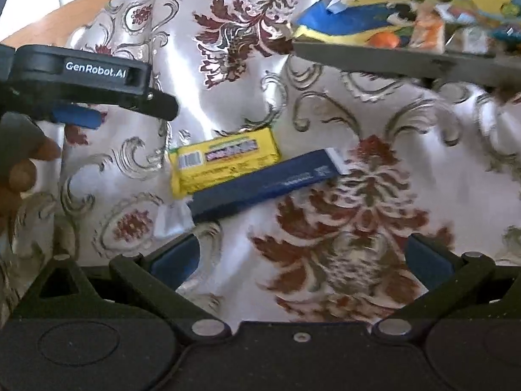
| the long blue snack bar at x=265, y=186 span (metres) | 0.137 |
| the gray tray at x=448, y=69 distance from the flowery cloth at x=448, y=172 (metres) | 0.104 |
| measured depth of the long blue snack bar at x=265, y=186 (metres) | 0.264 |
